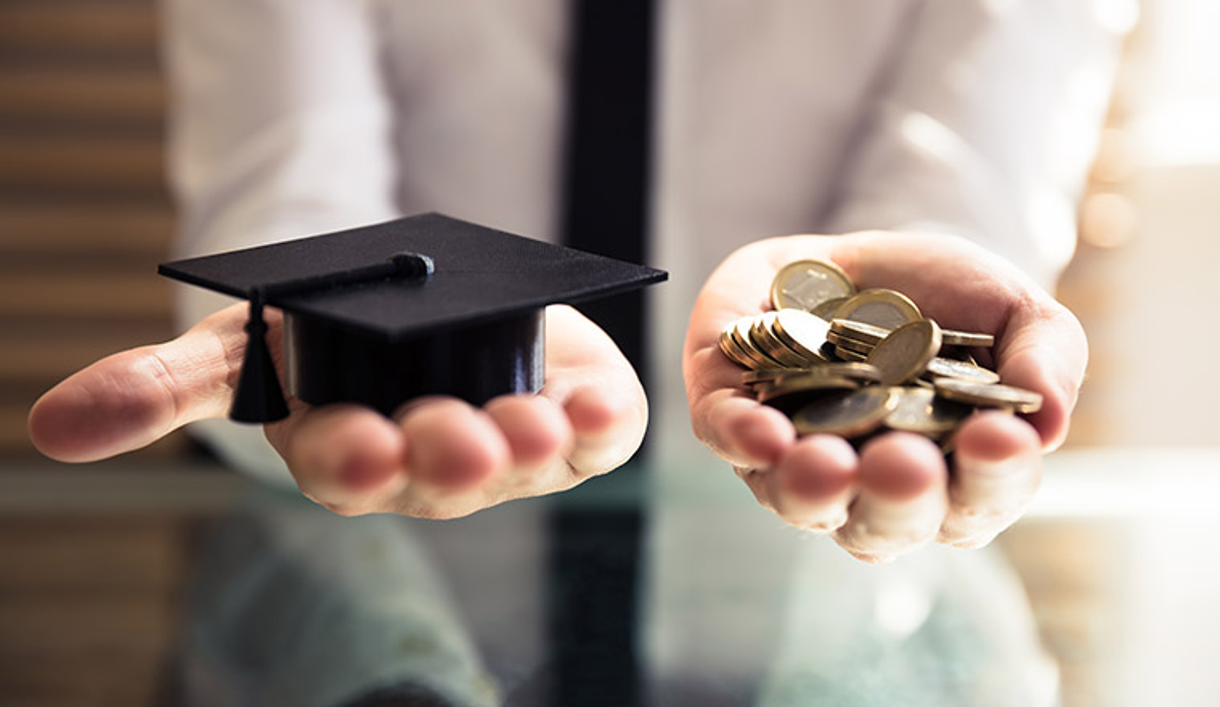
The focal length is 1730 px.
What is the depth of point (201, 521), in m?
0.531
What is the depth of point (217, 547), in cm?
51.3
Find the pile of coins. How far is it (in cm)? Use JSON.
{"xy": [864, 360], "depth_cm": 43.4}
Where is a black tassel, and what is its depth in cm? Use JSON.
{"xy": [257, 375], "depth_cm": 38.4}
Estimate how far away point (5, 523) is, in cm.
52.9
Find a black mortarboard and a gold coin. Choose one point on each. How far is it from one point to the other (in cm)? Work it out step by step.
Black mortarboard: pixel (400, 310), depth ≈ 38.7 cm
Gold coin: pixel (846, 412), depth ≈ 39.4 cm
Offset in the image plane ≈ 10.3 cm
Depth offset = 39.4 − 38.7 = 0.7 cm
Straight-line distance = √(offset in the image plane² + depth offset²) = √(10.3² + 0.7²) = 10.3 cm
